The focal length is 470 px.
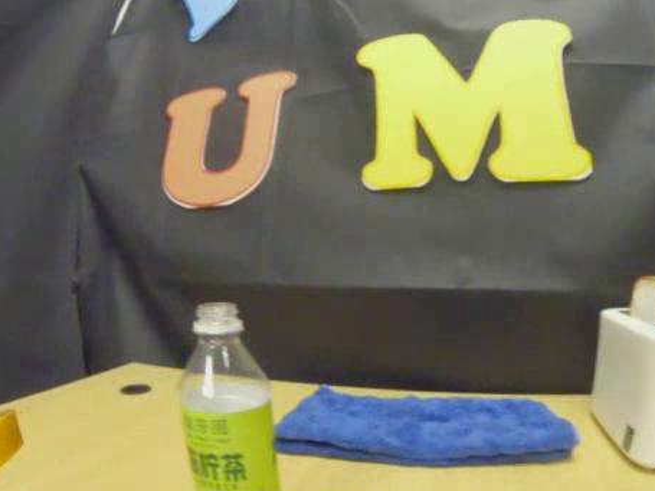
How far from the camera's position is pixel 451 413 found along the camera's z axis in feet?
1.686

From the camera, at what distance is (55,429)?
1.683ft

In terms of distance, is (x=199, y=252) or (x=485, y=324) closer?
(x=485, y=324)

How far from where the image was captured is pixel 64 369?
91.9 cm

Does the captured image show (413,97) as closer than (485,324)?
No

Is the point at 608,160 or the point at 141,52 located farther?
the point at 141,52

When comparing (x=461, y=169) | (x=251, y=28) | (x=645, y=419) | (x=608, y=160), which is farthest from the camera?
(x=251, y=28)

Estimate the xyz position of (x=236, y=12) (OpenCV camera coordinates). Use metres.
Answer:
(-0.222, -0.624, 0.945)

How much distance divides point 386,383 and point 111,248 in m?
0.694

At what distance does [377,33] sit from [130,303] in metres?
0.798

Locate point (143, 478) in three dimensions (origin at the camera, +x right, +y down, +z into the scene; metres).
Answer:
(-0.197, 0.262, 0.391)

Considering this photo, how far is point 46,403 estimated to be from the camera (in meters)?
0.623

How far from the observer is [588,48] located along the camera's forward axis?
57.8 centimetres

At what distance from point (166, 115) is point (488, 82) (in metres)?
0.683

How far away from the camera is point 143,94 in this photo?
0.996 metres

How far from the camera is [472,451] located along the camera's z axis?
1.363 feet

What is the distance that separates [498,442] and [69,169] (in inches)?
42.95

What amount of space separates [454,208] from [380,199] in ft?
0.386

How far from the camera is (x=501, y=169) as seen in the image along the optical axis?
63.5 centimetres

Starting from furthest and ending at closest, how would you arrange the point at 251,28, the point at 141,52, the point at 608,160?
the point at 141,52
the point at 251,28
the point at 608,160

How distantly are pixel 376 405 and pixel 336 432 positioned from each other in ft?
0.319

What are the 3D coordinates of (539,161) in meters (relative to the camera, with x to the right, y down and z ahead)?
(0.300, -0.144, 0.609)

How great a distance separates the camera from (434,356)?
0.661m
